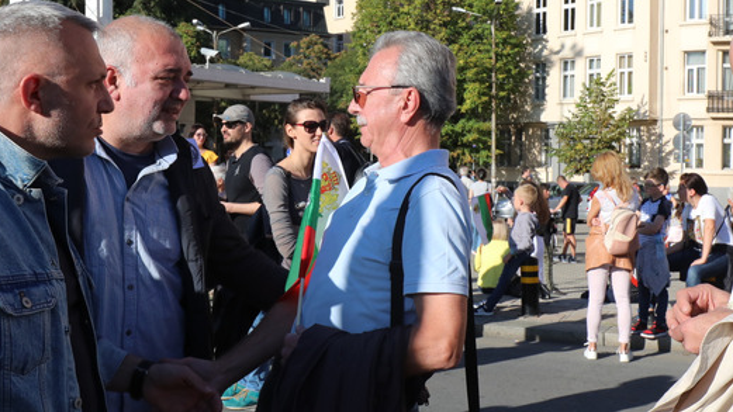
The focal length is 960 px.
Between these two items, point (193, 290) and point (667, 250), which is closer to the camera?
point (193, 290)

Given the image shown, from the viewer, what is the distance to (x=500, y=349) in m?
9.80

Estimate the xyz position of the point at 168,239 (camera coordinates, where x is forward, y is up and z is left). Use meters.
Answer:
(3.13, -0.11, 0.64)

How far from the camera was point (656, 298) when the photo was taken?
10866 mm

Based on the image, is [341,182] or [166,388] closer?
[166,388]

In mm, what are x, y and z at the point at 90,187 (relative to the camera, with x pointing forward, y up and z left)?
(2924, 56, 834)

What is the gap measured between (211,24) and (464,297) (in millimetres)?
65926

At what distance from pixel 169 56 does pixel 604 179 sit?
744 cm

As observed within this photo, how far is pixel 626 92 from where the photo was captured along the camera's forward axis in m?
46.0

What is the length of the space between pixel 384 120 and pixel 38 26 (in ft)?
3.29

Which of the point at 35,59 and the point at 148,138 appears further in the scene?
the point at 148,138

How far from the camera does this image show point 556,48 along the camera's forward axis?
4985 centimetres

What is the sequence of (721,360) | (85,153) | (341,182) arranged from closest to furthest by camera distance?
(721,360) → (85,153) → (341,182)

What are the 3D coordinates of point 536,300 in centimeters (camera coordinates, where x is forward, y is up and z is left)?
(1200, -118, -214)

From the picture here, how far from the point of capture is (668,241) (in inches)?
486

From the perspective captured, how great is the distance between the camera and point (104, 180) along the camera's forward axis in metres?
3.01

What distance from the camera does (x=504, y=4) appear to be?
49.7 meters

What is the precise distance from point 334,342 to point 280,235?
4.08 m

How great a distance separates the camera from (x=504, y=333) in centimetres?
1042

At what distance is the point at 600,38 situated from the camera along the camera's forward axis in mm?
47163

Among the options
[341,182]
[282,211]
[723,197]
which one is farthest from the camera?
[723,197]

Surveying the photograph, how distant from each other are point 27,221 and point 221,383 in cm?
96

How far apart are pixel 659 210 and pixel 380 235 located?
9701mm
